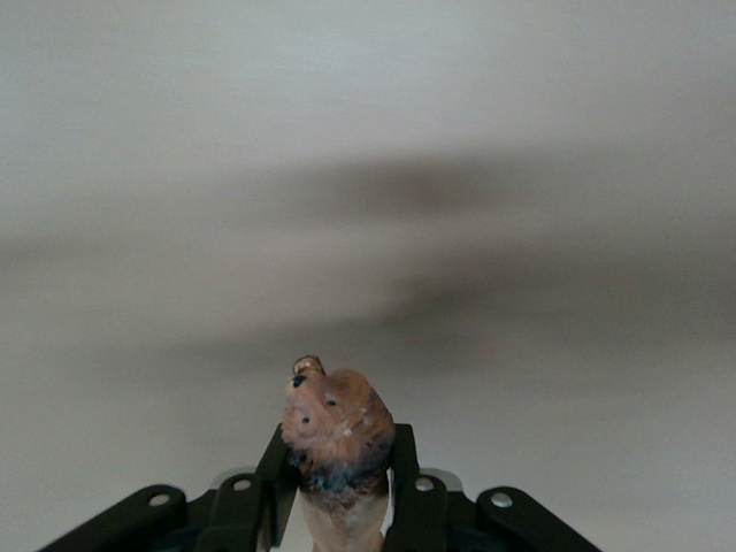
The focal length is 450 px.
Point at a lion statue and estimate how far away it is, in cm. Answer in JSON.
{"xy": [335, 431], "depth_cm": 12.7}
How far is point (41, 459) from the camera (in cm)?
32.0
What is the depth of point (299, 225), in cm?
24.9
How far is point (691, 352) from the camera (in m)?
0.266
